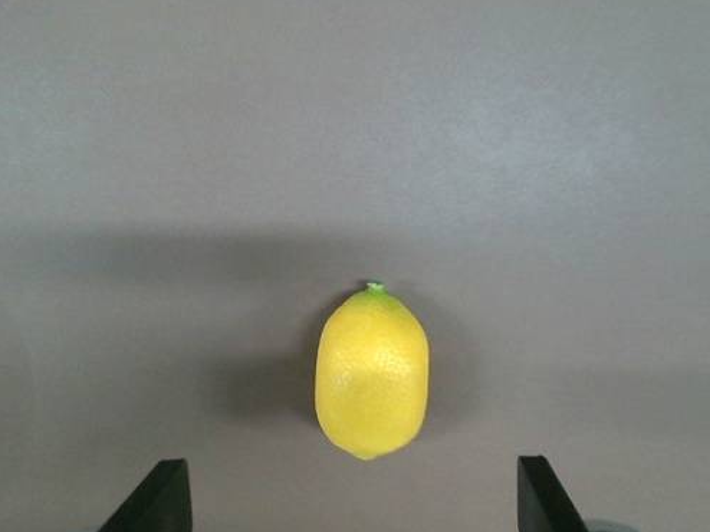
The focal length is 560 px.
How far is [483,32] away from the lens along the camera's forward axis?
29.4 centimetres

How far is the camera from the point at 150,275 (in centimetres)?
32.5

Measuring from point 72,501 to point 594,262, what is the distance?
0.34 meters

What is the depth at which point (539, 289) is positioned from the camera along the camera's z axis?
0.31 m

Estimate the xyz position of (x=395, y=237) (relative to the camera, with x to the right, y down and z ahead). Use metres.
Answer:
(0.023, -0.016, 0.312)

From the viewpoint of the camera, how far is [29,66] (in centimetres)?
31.4

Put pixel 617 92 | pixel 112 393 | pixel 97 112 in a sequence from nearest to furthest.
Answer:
1. pixel 617 92
2. pixel 97 112
3. pixel 112 393

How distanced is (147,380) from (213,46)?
0.19m

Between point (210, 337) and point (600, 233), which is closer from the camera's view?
point (600, 233)

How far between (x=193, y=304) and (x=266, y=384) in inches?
2.47

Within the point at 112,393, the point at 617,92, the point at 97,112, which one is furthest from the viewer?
the point at 112,393

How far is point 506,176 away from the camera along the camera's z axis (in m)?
0.30

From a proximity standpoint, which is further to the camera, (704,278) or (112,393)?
(112,393)

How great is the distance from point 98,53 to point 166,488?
26.1cm

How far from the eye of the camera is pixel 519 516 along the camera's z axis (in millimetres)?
144

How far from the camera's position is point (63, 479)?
346 millimetres

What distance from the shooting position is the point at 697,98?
11.44 inches

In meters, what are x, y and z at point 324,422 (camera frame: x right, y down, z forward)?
(-0.015, 0.077, 0.277)

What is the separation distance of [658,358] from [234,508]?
0.876 feet

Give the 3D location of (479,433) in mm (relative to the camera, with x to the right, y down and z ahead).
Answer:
(74, 99, 324)

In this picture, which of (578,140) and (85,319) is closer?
(578,140)

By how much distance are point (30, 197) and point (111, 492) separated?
0.591ft

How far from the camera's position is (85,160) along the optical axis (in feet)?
1.05
